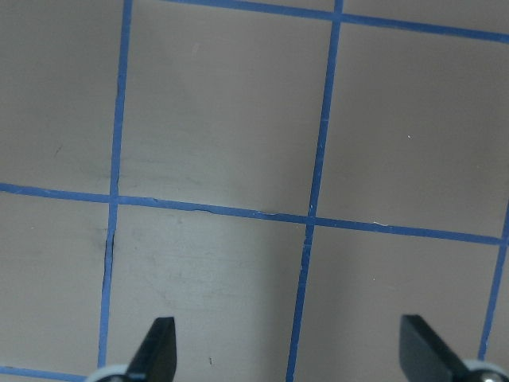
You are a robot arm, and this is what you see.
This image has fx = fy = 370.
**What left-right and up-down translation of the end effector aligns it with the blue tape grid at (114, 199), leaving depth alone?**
185 millimetres to the left, then 19 millimetres up

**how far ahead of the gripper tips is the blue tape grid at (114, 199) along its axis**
~289 millimetres

